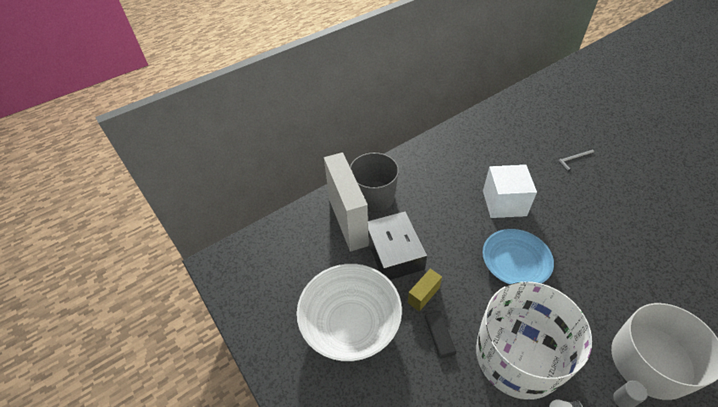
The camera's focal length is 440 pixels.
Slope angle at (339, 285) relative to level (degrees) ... 51
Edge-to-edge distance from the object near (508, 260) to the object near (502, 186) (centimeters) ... 3.8
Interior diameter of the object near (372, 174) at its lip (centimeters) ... 7.6
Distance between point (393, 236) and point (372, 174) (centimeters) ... 15.1
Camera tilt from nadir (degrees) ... 40
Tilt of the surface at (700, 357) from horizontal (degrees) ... 87
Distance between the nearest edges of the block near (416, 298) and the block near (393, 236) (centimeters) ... 1.8
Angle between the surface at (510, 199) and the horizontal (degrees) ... 90
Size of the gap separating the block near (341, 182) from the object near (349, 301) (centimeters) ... 5.1
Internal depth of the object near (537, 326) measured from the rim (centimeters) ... 8.5
